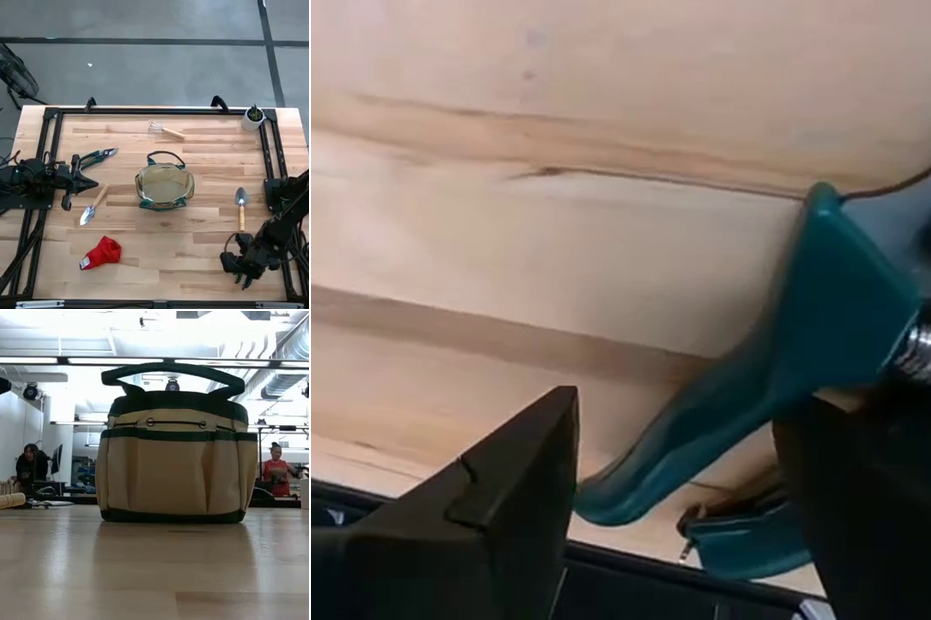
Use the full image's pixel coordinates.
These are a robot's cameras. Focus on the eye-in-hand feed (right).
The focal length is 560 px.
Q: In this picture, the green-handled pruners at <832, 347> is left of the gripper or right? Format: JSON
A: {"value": "right"}
